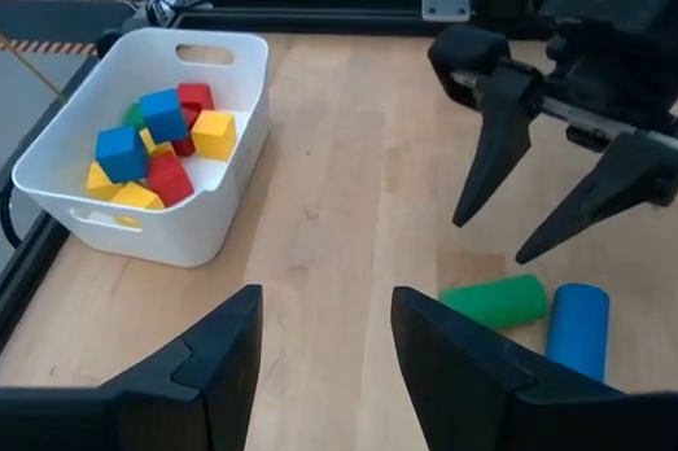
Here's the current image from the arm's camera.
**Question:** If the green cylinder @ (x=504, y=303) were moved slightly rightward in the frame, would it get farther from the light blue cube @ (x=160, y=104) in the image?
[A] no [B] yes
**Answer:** B

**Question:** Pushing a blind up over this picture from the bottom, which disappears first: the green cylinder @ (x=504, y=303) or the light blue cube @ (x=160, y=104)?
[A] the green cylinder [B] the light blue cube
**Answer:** A

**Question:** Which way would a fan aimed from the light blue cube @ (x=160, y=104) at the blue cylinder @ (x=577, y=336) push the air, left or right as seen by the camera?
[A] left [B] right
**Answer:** B

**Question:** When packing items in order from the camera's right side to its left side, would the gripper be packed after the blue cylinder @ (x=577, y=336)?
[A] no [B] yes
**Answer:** B

